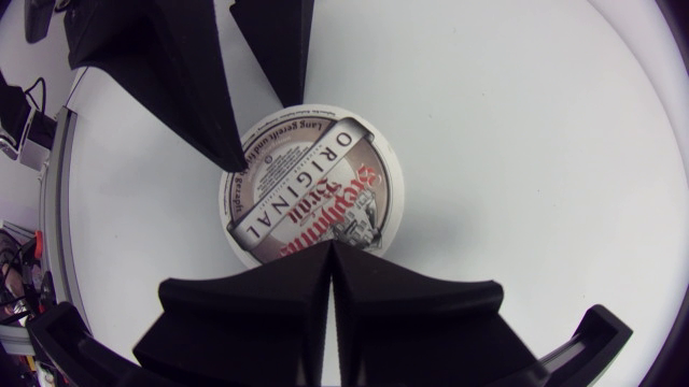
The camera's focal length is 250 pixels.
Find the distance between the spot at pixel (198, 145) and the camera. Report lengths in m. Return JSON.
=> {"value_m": 0.075}
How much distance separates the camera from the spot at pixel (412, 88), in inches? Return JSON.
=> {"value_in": 5.2}
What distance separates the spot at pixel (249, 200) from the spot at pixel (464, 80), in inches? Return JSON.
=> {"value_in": 5.8}
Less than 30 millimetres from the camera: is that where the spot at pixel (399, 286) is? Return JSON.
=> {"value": false}
